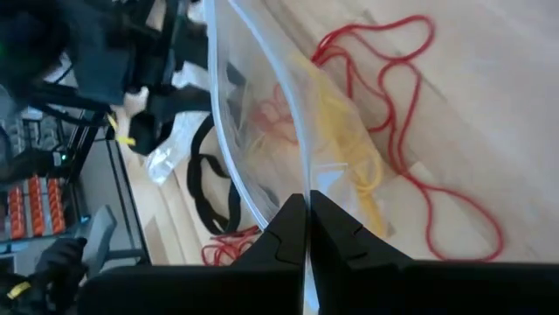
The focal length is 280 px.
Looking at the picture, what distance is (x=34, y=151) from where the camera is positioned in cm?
65.8

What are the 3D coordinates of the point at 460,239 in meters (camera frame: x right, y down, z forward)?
(0.116, 0.051, 0.177)

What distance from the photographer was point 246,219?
0.305 m

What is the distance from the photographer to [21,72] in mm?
211

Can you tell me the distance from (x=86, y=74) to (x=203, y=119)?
15.9cm

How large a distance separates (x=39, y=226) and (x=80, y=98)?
3281mm

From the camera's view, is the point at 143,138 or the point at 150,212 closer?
the point at 143,138

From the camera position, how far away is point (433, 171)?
7.45 inches

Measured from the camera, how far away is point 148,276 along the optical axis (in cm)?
3.4

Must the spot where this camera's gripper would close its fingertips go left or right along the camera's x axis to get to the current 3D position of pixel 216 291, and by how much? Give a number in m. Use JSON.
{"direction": "left", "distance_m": 0.018}

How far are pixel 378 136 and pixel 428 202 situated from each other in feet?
0.191

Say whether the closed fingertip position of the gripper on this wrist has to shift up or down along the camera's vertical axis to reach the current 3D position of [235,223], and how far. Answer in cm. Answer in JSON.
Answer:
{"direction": "down", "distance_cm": 5.3}

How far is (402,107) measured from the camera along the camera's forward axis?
0.204 meters

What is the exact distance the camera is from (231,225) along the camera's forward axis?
0.310 meters

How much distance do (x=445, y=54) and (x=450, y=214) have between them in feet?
0.345

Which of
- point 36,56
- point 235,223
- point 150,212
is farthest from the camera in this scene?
point 150,212

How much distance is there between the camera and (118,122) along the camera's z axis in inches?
22.32

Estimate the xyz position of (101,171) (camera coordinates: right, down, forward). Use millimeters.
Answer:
(-1822, 149, 2930)

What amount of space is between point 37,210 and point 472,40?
155.73 inches

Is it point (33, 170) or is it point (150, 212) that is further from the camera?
point (33, 170)

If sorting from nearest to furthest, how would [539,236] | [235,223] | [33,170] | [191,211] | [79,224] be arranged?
1. [539,236]
2. [235,223]
3. [191,211]
4. [33,170]
5. [79,224]

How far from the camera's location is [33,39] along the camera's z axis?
0.212 meters

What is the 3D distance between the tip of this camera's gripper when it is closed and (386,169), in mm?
123

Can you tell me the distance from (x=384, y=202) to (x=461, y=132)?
0.227 ft

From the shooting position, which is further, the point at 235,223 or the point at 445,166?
the point at 235,223

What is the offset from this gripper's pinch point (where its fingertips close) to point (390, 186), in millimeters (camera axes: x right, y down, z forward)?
(73, 3, 98)

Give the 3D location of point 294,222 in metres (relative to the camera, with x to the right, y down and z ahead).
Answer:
(0.005, 0.017, 0.076)
